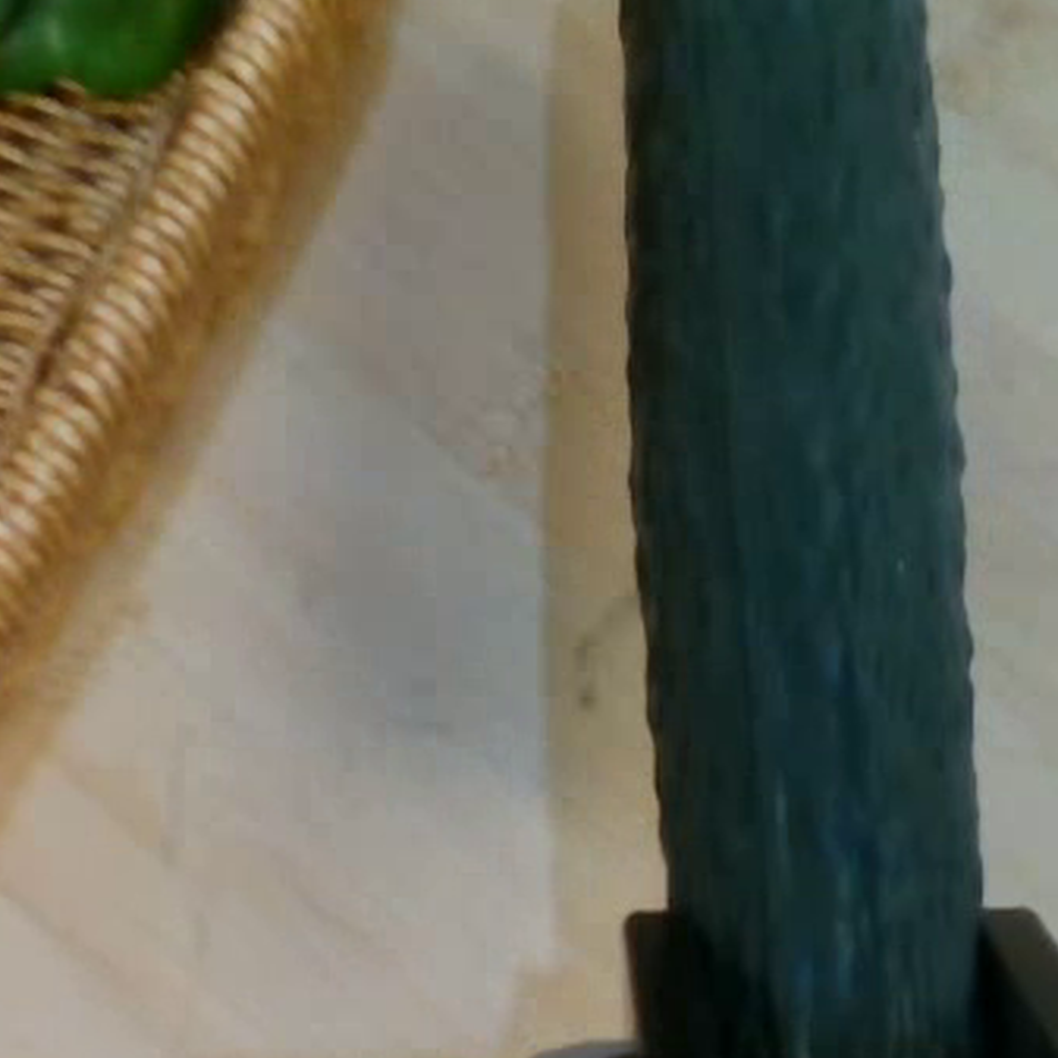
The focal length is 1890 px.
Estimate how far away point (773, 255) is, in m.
0.171
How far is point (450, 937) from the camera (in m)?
0.279
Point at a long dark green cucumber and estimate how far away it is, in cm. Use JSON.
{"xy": [795, 444], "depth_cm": 16.8}
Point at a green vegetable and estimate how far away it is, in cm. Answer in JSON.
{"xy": [1, 20], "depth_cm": 28.8}
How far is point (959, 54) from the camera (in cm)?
31.2
